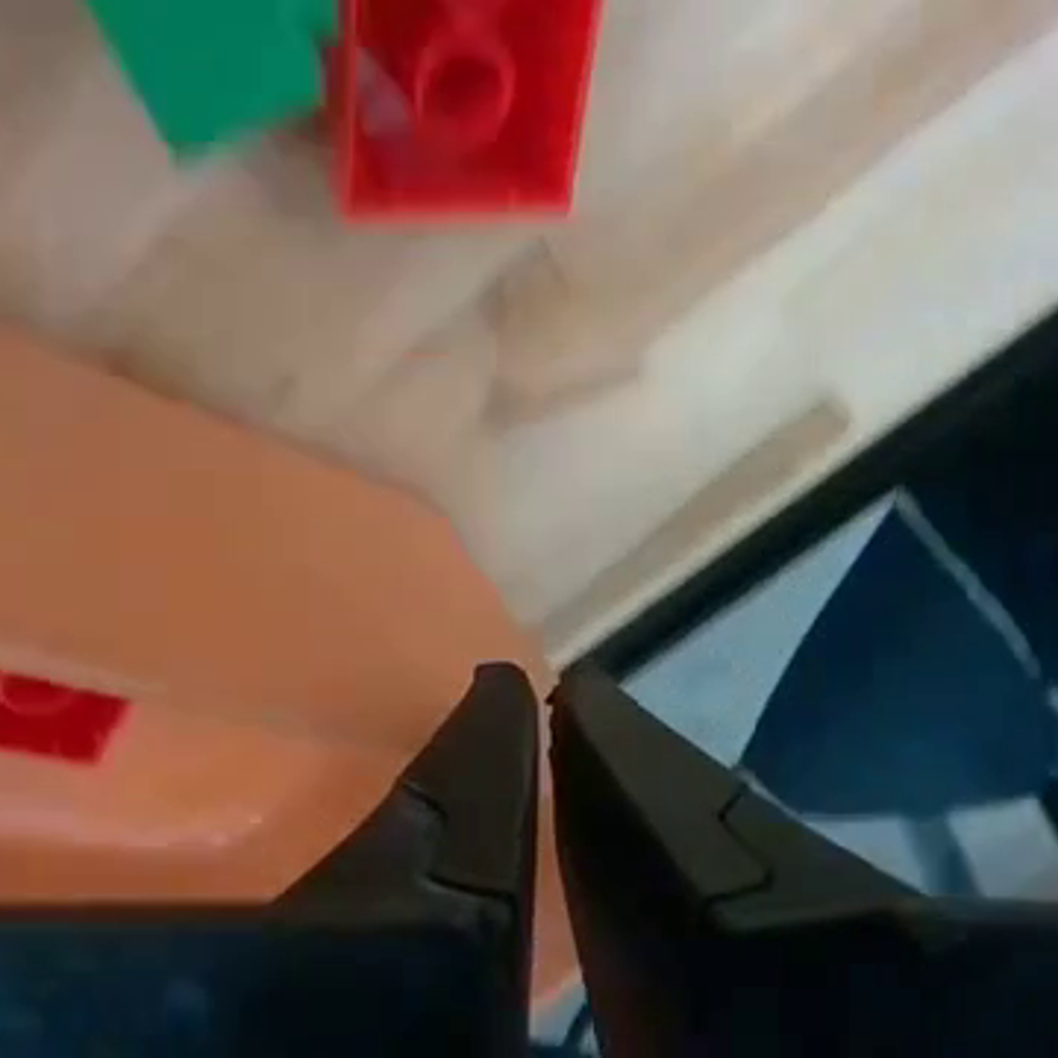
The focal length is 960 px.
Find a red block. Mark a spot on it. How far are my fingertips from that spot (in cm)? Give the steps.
Where the fingertips would meet: at (546, 704), depth ≈ 11.0 cm
Red block: at (459, 72), depth ≈ 11.4 cm
Forward = object depth - fingertip depth = 11.4 - 11.0 = 0.4 cm
Right of the fingertips ≈ -1.0 cm
Down from the fingertips ≈ -7.5 cm
Straight-line distance = √(forward² + right² + down²) = √(0.4² + (-1.0)² + (-7.5)²) = 7.6 cm
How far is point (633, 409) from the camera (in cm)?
18.8
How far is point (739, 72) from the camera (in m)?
0.147
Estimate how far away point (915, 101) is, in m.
0.159
